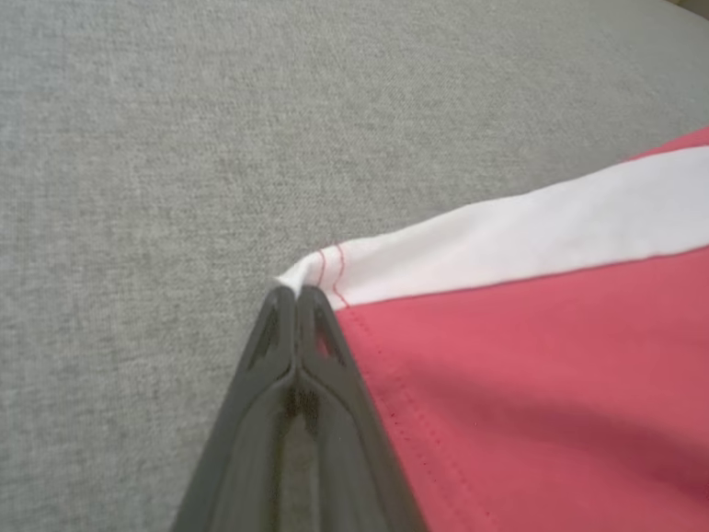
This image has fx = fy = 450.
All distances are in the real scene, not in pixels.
The Euclidean distance from the point at (650, 26) to the point at (277, 379) measures 38.5 cm.
The Euclidean distance from the point at (284, 340) to the point at (4, 413) measures 5.2 cm.
The Euclidean distance from the point at (51, 210) to the point at (494, 284) measures 11.3 cm.
From the viewpoint of this photo, the point at (277, 379) is 7.6 cm away.
From the lens, the point at (494, 284) is about 12.9 cm away.
Along the camera's viewing axis, the point at (705, 381) is 12.5 cm out.
From where the picture was taken, the point at (650, 26) is about 33.1 cm away.
